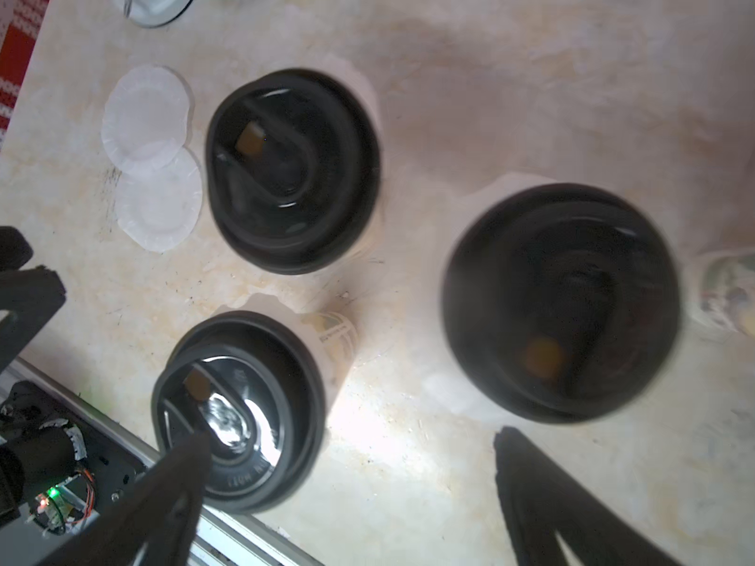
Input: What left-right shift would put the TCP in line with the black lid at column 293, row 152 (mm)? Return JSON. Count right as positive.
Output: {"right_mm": -26}
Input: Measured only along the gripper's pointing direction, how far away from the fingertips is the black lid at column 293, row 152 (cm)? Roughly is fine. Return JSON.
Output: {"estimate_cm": 9}
